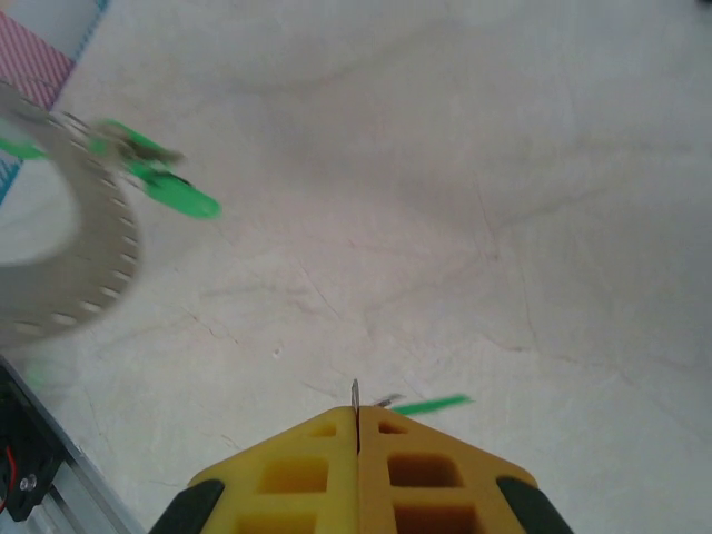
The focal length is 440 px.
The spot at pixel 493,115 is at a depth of 28.1cm.
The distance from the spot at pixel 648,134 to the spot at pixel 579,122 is 3.6cm.
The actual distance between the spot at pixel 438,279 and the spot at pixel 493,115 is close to 11.4cm.
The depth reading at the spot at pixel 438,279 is 26.8cm.
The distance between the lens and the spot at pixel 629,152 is 23.7cm.
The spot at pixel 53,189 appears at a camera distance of 52.2cm.
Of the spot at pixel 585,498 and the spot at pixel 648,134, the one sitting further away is the spot at pixel 648,134.
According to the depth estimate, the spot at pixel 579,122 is 25.5cm from the camera.
